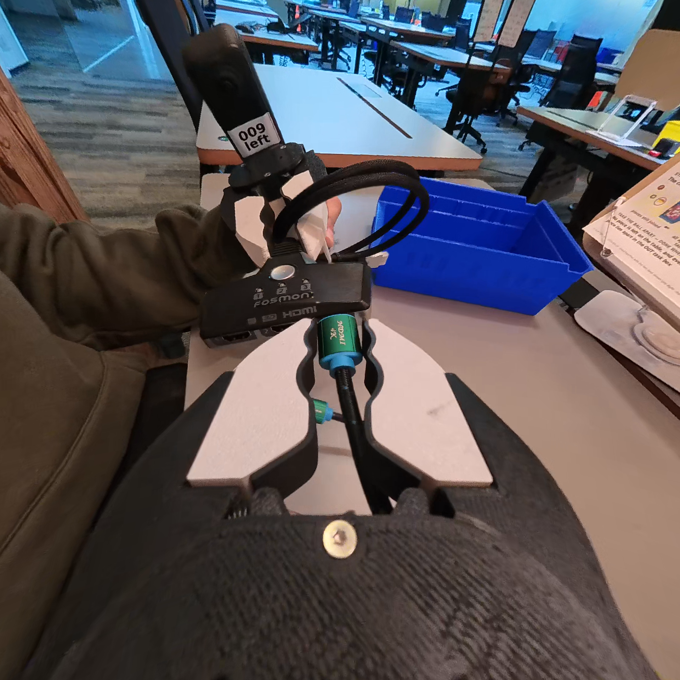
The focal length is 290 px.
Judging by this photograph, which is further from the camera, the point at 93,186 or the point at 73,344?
the point at 93,186

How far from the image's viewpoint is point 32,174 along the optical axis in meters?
0.59

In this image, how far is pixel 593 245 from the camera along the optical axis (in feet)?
1.40

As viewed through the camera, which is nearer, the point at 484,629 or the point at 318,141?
the point at 484,629

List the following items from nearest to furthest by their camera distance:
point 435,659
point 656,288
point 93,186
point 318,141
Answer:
point 435,659 → point 656,288 → point 318,141 → point 93,186

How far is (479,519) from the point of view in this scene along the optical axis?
2.23 inches

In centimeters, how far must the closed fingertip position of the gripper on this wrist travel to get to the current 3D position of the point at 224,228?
23.2

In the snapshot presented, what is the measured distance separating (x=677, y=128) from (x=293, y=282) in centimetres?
215.7

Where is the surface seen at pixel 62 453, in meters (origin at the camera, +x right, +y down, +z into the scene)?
(-0.207, 0.085, 0.213)

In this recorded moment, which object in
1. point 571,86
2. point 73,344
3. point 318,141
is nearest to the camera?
point 73,344

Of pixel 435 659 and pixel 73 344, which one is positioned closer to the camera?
pixel 435 659

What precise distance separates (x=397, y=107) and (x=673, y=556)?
1.40 m

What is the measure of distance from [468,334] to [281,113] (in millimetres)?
905

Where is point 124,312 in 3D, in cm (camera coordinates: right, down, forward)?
(-24.2, -3.1, 32.0)

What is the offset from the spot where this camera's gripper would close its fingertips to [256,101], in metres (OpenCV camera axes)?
(-0.067, -0.182, 0.082)

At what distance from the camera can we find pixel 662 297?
344 millimetres

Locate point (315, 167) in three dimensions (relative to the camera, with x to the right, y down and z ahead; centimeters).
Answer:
(-2.1, -14.4, 23.8)

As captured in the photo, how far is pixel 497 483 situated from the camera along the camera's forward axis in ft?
0.21

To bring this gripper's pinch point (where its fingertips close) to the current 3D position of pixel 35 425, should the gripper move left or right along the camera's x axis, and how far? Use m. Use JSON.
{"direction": "left", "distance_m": 0.220}

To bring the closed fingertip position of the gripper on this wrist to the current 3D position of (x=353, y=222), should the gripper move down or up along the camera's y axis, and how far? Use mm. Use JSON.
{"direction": "up", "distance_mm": 233}

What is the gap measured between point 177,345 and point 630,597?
588 mm

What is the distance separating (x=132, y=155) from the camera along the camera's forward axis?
2352 mm

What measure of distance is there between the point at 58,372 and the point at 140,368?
0.299 feet

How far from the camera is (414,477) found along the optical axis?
0.214 ft

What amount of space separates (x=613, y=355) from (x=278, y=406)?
553 millimetres

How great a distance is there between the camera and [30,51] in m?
3.72

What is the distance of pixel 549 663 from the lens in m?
0.04
